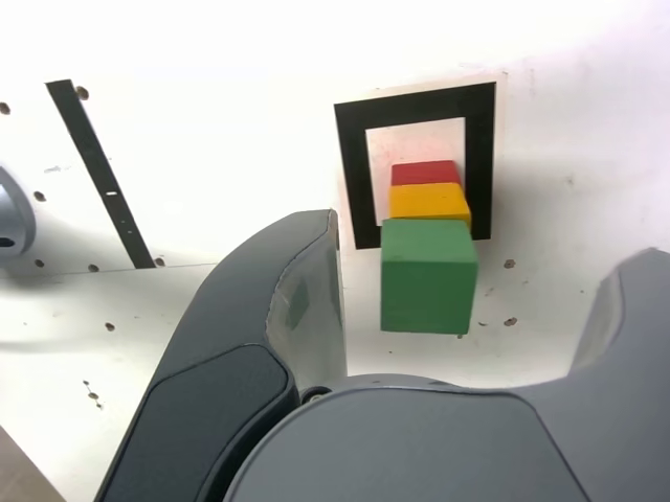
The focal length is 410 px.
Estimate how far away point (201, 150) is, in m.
0.283
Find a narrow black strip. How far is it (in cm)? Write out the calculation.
Pixel: (73, 114)
Endpoints: (57, 81), (145, 268)
Size in pixels = √((145 − 57)² + (268 − 81)²) = 207 px
Real size ≈ 14.8 cm
Distance from the camera = focal length × real size ÷ size in pixels = 410 × 14.8 ÷ 207 = 29.3 cm
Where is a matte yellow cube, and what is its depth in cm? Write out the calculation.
Pixel: (441, 201)
Endpoints: (390, 196), (467, 206)
Size in pixels = √((467 − 390)² + (206 − 196)²) = 78 px
Real size ≈ 4.2 cm
Distance from the camera = focal length × real size ÷ size in pixels = 410 × 4.2 ÷ 78 = 22.1 cm
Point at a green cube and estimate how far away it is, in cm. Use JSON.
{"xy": [429, 255], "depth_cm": 17.1}
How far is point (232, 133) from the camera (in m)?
0.274
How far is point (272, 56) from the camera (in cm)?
24.7
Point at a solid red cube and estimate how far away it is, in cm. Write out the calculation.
Pixel: (438, 172)
Endpoints: (391, 173), (456, 172)
Size in pixels = √((456 − 391)² + (173 − 172)²) = 65 px
Real size ≈ 3.9 cm
Distance from the camera = focal length × real size ÷ size in pixels = 410 × 3.9 ÷ 65 = 24.6 cm
